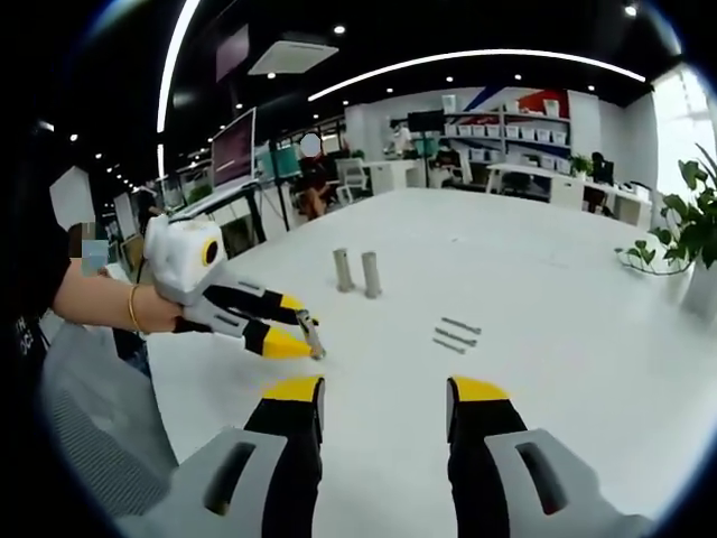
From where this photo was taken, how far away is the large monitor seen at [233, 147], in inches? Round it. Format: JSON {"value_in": 24}
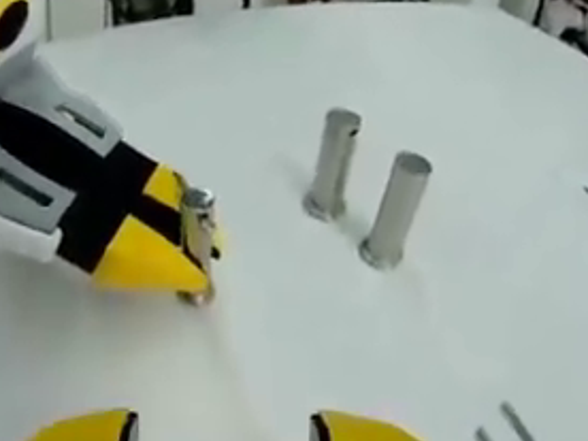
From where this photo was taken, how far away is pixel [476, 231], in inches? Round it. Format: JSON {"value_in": 11}
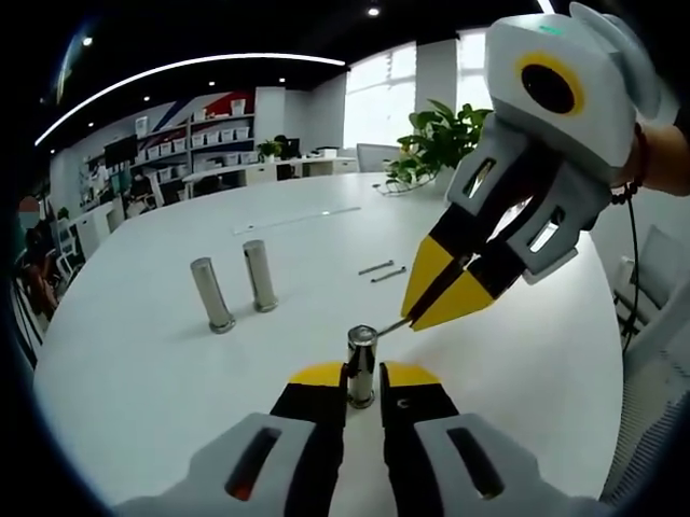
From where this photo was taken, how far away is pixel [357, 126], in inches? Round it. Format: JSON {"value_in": 147}
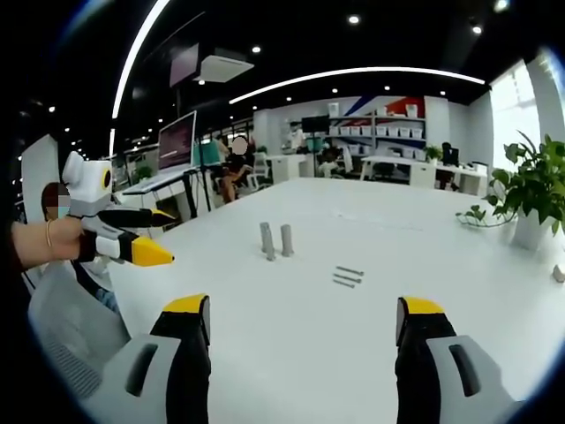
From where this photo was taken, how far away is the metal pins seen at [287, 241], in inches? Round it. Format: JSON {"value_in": 14}
